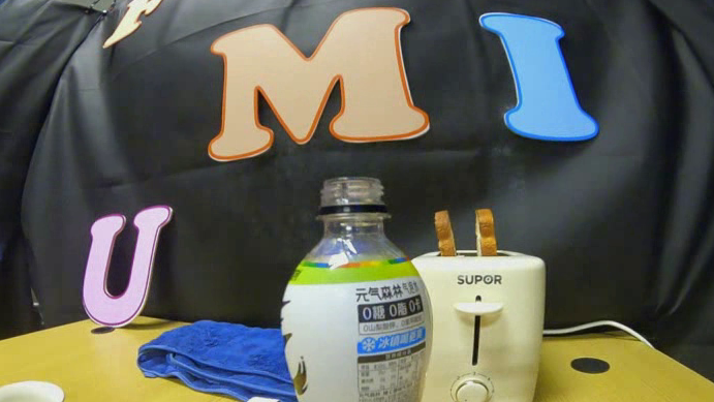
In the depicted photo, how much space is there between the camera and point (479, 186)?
1.704ft

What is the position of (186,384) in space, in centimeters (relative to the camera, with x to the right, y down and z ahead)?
(-22.8, 25.6, 32.4)

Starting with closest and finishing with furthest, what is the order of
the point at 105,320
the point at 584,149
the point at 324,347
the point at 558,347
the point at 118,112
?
the point at 324,347 → the point at 558,347 → the point at 584,149 → the point at 105,320 → the point at 118,112

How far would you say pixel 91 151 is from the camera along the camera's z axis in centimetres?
73.4

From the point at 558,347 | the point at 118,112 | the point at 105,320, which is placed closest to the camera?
the point at 558,347

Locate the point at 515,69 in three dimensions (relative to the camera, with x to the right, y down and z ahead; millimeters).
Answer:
(269, -280, 498)

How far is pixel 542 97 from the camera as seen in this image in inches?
19.16

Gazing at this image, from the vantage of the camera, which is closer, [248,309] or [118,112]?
[248,309]

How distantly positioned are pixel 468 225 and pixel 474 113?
0.711ft

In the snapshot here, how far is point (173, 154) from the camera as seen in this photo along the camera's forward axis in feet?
2.141

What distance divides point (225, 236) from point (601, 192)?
2.299 ft

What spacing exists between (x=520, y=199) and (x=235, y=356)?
513 millimetres

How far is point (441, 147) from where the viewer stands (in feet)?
1.736

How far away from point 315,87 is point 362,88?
0.080m

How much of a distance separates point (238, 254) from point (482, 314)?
1.635 ft

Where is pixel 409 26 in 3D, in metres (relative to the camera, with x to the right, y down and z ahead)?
(0.093, -0.378, 0.534)

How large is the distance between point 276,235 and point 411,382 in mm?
510

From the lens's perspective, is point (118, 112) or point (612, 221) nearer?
point (612, 221)

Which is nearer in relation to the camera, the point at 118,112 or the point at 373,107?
the point at 373,107

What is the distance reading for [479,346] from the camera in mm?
250

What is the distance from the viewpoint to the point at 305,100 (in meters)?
0.552

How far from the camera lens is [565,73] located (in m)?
0.478

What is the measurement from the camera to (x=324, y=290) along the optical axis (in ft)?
0.373
